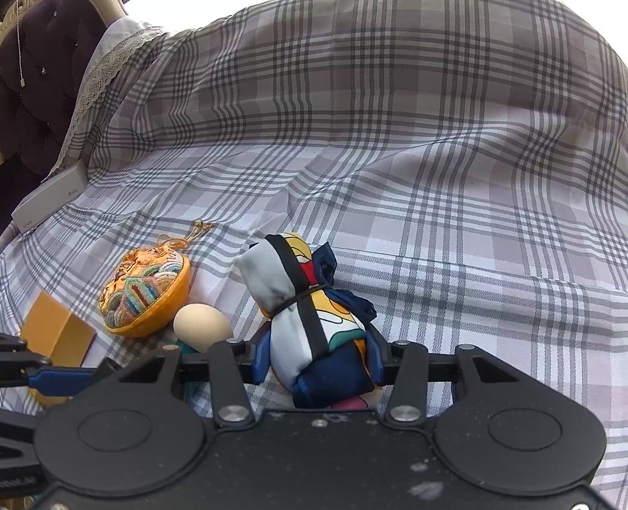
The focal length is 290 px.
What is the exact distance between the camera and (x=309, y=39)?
26.8cm

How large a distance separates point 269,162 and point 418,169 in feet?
0.55

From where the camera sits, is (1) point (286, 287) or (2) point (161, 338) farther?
(2) point (161, 338)

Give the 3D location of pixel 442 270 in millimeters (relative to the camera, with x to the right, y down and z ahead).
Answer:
(78, 8, 179)

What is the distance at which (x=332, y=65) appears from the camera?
0.28m

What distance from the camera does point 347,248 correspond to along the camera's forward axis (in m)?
0.22

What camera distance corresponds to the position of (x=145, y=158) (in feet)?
1.35

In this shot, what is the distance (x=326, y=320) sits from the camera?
0.390 ft

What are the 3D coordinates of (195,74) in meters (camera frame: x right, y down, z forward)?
(-0.189, -0.275, 0.346)

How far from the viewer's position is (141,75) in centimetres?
34.6

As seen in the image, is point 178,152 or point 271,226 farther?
point 178,152

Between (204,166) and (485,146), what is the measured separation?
1.066 ft

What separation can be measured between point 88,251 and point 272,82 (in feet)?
0.98

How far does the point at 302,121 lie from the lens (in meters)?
0.33

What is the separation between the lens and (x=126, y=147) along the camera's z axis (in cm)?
41.5

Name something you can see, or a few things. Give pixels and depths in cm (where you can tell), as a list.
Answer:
- bedspread (432, 196): 24.8 cm
- dark headboard (35, 79)
- pouch (145, 298): 16.2 cm
- grey phone box (51, 198)

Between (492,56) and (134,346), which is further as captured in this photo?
(492,56)

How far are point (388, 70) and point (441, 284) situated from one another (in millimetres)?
230
